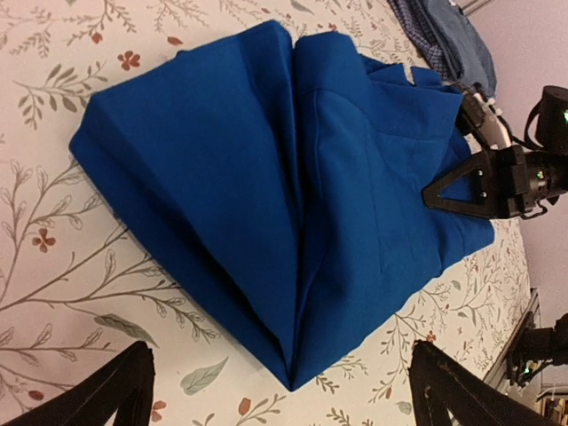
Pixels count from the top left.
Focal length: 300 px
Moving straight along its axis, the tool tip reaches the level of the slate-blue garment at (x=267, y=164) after 9 centimeters.
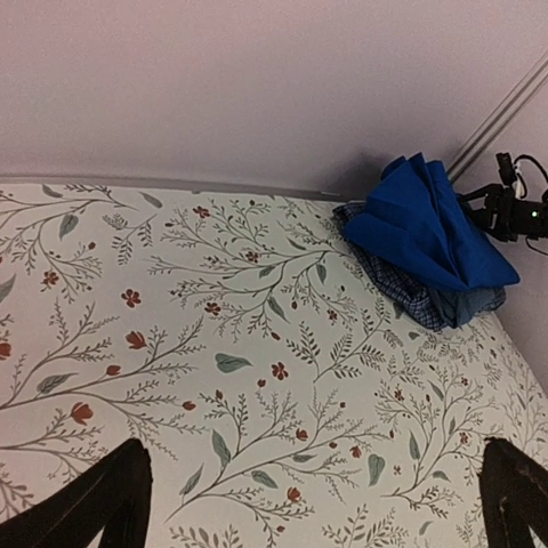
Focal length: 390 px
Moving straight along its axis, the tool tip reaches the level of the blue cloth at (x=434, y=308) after 36 centimeters.
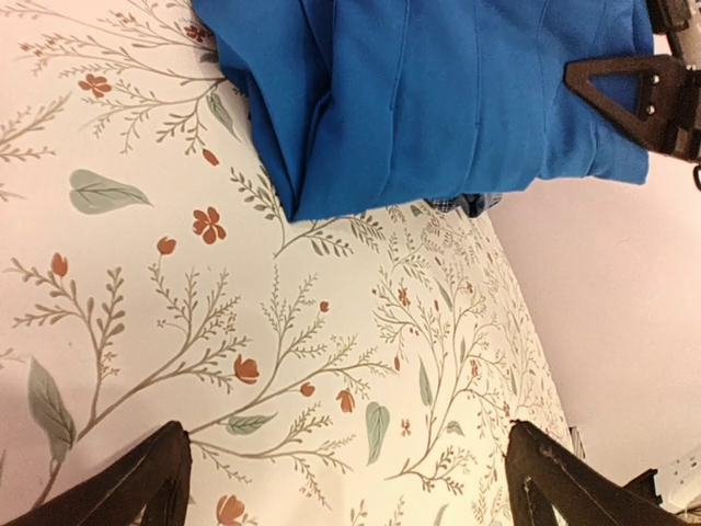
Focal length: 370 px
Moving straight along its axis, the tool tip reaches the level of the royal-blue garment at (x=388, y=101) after 13 centimeters.
